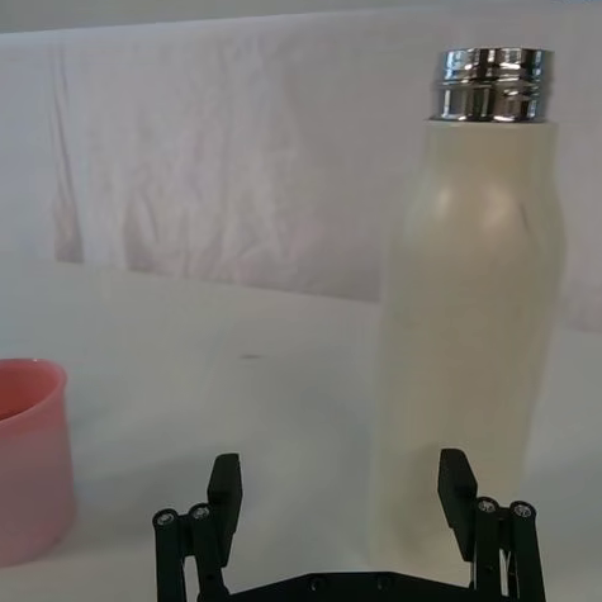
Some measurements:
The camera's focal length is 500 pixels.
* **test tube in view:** False.
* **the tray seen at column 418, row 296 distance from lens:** No tray in view.
* **thermos pixel:** column 475, row 312
